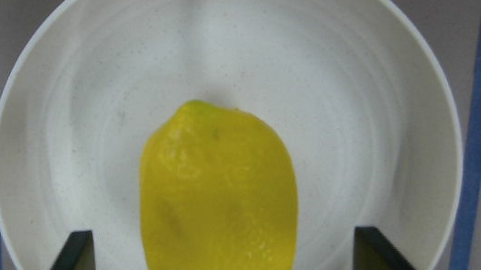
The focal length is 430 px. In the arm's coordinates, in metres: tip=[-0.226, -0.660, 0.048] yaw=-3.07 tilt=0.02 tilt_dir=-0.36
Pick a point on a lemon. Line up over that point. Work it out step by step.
Lemon: at (219, 195)
Going straight down, the gripper lands at: (221, 238)
Gap right in the picture ≈ 0.000 m
Gap up in the picture ≈ 0.023 m
Picture right, in the arm's axes = (cos(yaw), sin(yaw)) = (cos(-3.07), sin(-3.07)) = (-0.997, -0.072)
Picture up, in the arm's axes = (-sin(yaw), cos(yaw)) = (0.072, -0.997)
Move = gap right * picture right + gap up * picture up = 0.000 * (-0.997, -0.072) + 0.023 * (0.072, -0.997) = (0.002, -0.023) m
New position = tip + move = (-0.226, -0.660) + (0.002, -0.023) = (-0.224, -0.683) m
Distance to move = sqrt(0.002^2 + (-0.023)^2) = 0.023 m
Lined up already (within 0.02 m)? 0.023 >= 0.02, so no
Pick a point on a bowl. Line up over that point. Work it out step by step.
Bowl: at (264, 29)
Going straight down, the gripper lands at: (221, 238)
Gap right in the picture ≈ 0.023 m
Gap up in the picture ≈ 0.079 m
Picture right, in the arm's axes = (cos(yaw), sin(yaw)) = (cos(-3.07), sin(-3.07)) = (-0.997, -0.072)
Picture up, in the arm's axes = (-sin(yaw), cos(yaw)) = (0.072, -0.997)
Move = gap right * picture right + gap up * picture up = 0.023 * (-0.997, -0.072) + 0.079 * (0.072, -0.997) = (-0.017, -0.080) m
New position = tip + move = (-0.226, -0.660) + (-0.017, -0.080) = (-0.243, -0.740) m
Distance to move = sqrt((-0.017)^2 + (-0.080)^2) = 0.082 m
Lined up already (within 0.02 m)? 0.082 >= 0.02, so no
